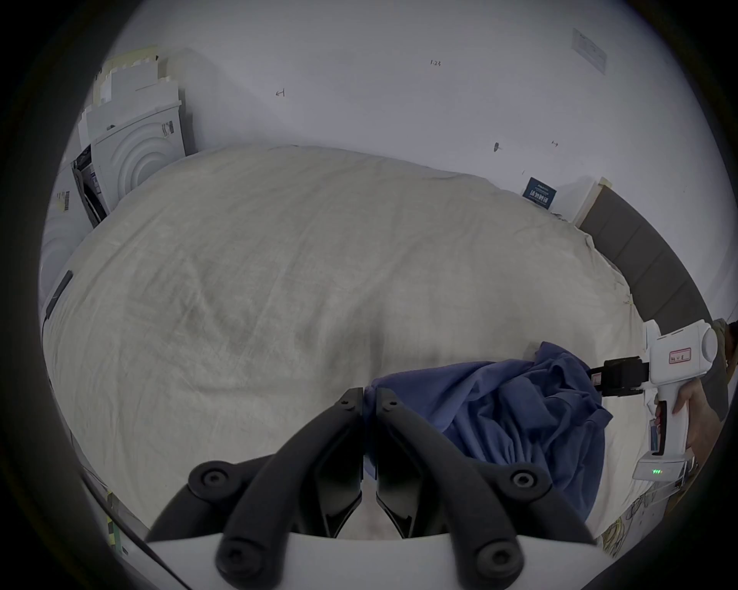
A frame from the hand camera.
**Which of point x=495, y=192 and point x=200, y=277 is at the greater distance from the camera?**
Point x=495, y=192.

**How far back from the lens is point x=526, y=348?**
264 mm.

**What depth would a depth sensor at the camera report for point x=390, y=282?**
302 mm.

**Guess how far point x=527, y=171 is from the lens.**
721 mm.

